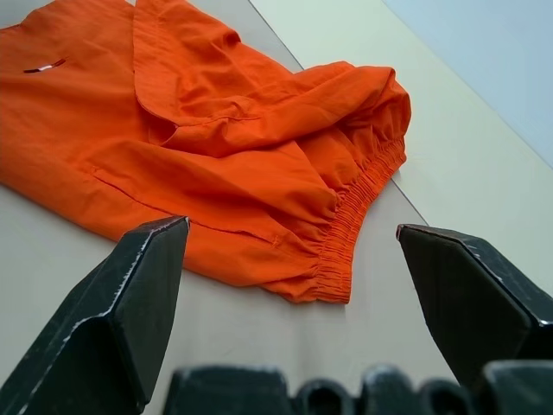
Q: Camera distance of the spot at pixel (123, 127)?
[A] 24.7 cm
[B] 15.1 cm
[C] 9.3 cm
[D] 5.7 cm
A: [A] 24.7 cm
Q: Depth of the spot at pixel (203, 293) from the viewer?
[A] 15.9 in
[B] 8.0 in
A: [B] 8.0 in
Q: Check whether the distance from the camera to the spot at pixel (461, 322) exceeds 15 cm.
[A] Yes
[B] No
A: [B] No
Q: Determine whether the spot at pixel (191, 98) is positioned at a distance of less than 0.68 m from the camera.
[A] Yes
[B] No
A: [A] Yes
